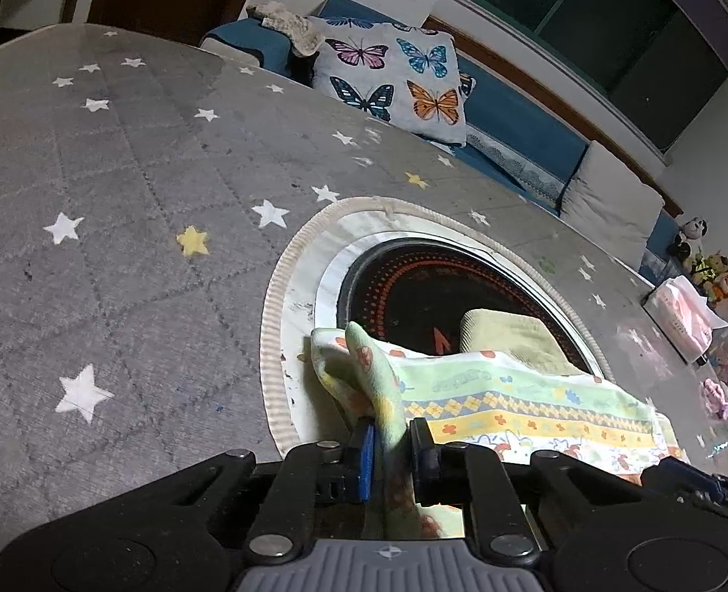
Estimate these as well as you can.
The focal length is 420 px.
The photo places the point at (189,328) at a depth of 0.17 m.
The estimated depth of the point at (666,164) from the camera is 2.31 m.
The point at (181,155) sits 0.26 m from the camera.
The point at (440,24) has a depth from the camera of 1.69 m.
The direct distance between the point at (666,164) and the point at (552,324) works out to 3.00 m.
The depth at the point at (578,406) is 0.24 m.
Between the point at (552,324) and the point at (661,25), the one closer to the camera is the point at (552,324).
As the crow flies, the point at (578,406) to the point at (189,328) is 0.23 m.
